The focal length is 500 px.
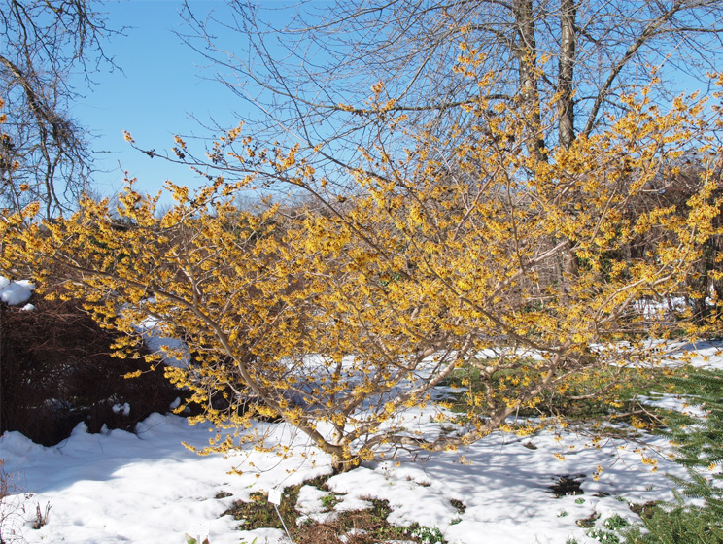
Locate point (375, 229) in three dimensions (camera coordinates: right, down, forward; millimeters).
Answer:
(114, -343, 4043)

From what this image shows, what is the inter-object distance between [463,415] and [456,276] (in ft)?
5.56

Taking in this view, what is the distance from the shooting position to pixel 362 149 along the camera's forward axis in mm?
3248

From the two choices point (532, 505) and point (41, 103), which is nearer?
point (532, 505)

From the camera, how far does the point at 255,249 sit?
4.03 m

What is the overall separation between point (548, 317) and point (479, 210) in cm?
88

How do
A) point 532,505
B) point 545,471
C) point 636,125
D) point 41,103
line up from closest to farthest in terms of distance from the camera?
point 636,125 → point 532,505 → point 545,471 → point 41,103

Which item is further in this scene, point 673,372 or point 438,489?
point 438,489

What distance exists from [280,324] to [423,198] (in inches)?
57.3

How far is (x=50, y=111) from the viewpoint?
6406 mm

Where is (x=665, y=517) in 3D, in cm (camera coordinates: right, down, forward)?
(119, 96, 196)

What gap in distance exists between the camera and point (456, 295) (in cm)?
283

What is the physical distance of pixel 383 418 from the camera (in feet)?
12.2

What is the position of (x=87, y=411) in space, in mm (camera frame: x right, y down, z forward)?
(-3157, 1609, 5754)

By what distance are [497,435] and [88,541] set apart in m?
4.07

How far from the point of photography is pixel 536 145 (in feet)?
18.4

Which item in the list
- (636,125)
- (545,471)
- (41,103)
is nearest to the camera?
(636,125)

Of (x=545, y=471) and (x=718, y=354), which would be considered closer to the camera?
(x=718, y=354)

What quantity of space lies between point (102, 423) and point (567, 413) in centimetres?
538

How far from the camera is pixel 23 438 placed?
496 centimetres

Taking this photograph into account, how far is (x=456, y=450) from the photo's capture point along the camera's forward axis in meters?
3.93

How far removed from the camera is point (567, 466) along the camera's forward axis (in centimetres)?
468

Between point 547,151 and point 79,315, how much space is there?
491 centimetres
